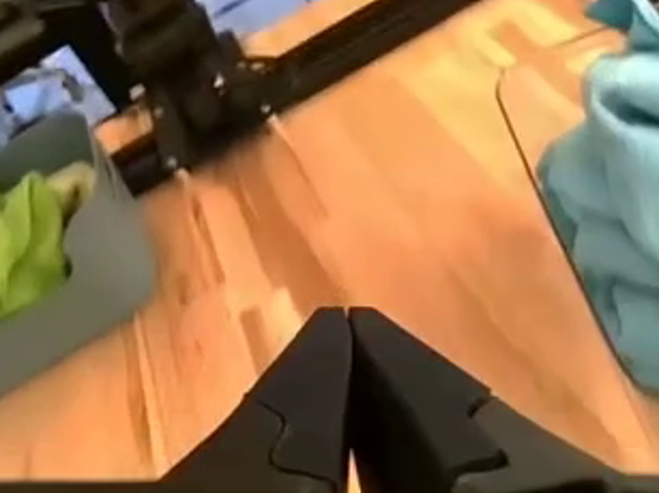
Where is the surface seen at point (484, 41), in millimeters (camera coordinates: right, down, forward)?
(143, -192, 651)

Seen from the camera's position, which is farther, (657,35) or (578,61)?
(578,61)

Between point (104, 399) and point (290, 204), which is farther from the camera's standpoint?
point (290, 204)

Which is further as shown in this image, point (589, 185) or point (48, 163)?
point (48, 163)

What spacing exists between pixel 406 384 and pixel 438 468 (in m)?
0.017

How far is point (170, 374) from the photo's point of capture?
53.3 cm

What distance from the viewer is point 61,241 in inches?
21.68

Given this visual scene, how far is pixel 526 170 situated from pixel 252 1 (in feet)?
8.849

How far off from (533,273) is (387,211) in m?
0.133

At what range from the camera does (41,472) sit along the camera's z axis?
517 mm

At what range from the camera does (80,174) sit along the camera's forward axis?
23.41 inches

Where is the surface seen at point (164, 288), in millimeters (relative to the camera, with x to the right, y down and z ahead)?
(-145, 36, 601)

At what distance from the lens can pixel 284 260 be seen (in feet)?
1.857

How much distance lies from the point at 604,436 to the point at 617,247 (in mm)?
108

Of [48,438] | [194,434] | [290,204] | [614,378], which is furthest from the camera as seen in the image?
[290,204]

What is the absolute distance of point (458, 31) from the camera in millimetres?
680

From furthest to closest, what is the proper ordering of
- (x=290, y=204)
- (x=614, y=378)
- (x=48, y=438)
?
1. (x=290, y=204)
2. (x=48, y=438)
3. (x=614, y=378)

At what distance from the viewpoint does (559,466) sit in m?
0.061

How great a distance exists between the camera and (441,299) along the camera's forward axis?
0.482 metres

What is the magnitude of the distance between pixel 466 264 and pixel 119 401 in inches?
11.15

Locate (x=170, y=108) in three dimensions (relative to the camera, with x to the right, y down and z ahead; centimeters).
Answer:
(-17.2, -15.0, 73.6)

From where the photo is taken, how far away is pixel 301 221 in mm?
589

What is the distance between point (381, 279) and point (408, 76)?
0.240 m
